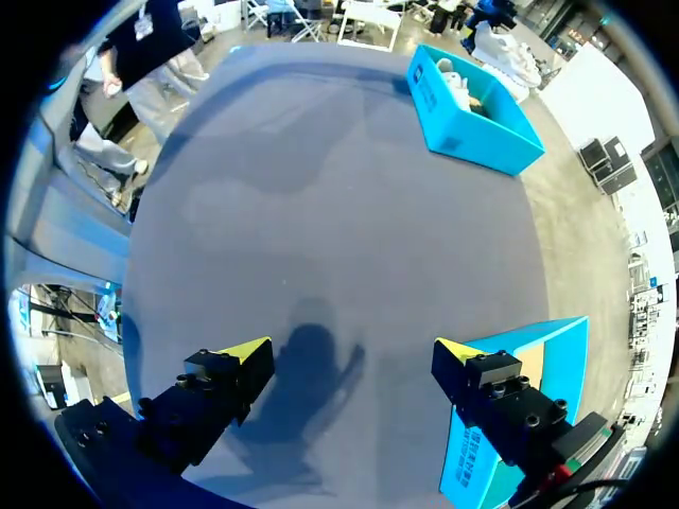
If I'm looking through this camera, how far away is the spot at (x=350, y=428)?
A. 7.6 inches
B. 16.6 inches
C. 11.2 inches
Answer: C. 11.2 inches
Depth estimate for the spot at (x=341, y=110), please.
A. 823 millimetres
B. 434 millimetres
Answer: B. 434 millimetres
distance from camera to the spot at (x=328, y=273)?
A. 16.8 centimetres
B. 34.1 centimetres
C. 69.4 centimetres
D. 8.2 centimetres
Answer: B. 34.1 centimetres
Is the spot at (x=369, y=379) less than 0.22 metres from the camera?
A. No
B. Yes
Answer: A. No
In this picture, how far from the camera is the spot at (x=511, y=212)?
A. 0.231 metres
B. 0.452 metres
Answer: B. 0.452 metres
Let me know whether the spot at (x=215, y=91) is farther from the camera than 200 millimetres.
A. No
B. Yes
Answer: B. Yes
